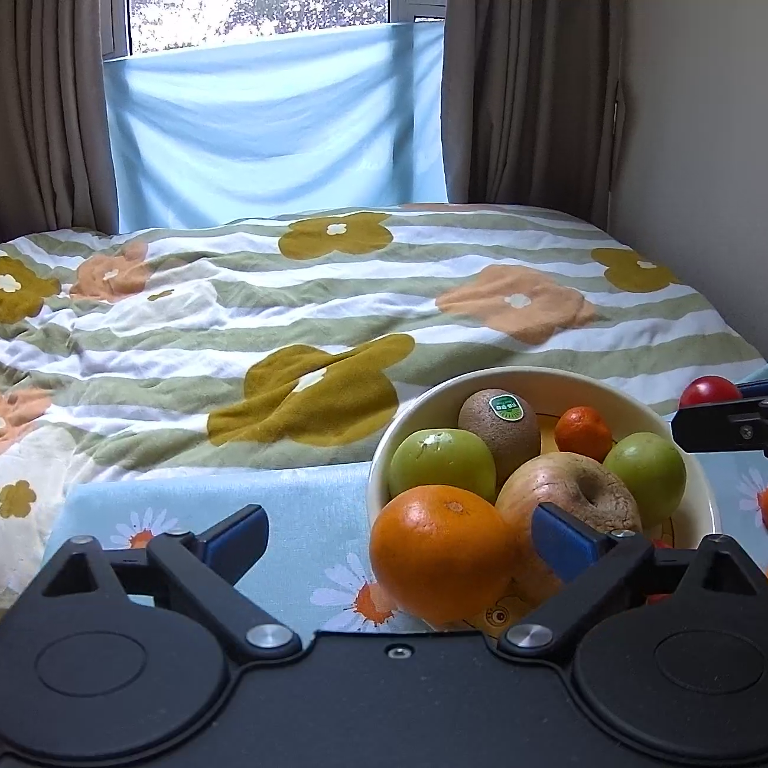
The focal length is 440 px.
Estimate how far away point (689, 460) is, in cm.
22.9
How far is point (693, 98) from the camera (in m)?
0.73
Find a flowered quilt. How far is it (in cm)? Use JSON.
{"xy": [253, 342], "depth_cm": 70.2}
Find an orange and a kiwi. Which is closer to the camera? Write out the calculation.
Orange: at (441, 545), depth ≈ 14.9 cm
Kiwi: at (513, 436), depth ≈ 24.0 cm
Compare the depths: 14.9 < 24.0
Answer: orange
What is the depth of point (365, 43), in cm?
102.1
